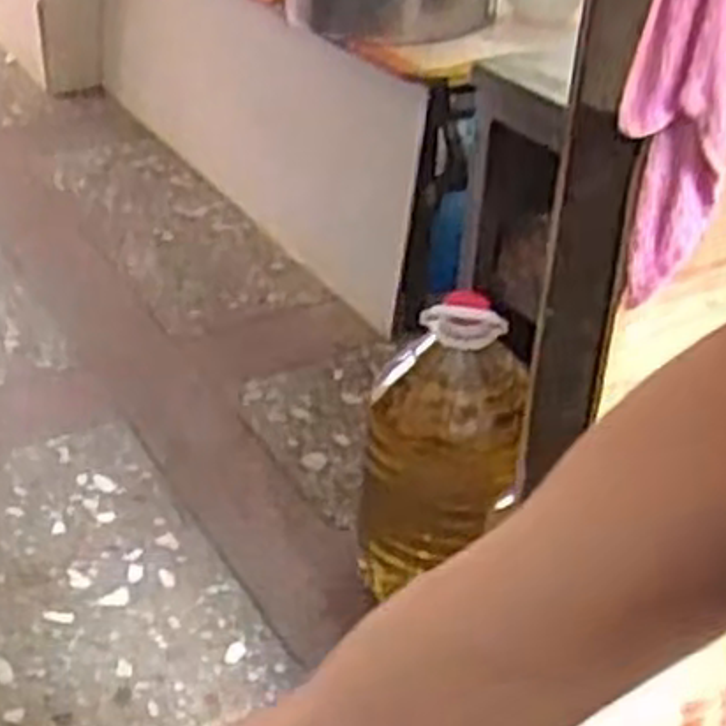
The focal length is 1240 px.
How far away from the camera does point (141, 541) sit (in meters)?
2.09

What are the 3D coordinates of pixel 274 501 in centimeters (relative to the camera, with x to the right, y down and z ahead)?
(-16.3, 25.0, 226.0)

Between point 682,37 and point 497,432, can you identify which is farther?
point 497,432

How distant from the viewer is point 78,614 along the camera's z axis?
194.9 cm

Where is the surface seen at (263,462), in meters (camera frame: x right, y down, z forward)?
(-0.192, 0.191, 2.382)

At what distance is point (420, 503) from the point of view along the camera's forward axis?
1.88 metres

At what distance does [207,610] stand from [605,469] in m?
1.64

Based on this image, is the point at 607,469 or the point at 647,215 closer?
the point at 607,469

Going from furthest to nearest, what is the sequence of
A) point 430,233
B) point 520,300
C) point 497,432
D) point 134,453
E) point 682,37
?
point 430,233 → point 134,453 → point 520,300 → point 497,432 → point 682,37

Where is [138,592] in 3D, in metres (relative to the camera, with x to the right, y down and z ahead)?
(-0.363, 0.371, 1.996)

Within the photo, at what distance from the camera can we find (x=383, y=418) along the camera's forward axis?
74.49 inches

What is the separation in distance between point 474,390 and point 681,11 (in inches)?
41.41

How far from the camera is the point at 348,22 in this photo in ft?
8.34

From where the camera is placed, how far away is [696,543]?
0.41 meters

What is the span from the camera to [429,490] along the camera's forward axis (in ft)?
6.18

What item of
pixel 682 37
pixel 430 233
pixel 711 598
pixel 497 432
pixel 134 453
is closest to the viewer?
pixel 711 598

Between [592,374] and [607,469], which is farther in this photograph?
[592,374]

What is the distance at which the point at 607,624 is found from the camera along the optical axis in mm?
398

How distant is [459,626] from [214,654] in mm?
1570

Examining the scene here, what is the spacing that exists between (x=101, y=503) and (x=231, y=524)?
0.774ft

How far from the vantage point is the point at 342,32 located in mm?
2547

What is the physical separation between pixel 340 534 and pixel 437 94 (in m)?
0.89

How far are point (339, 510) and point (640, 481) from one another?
72.78 inches
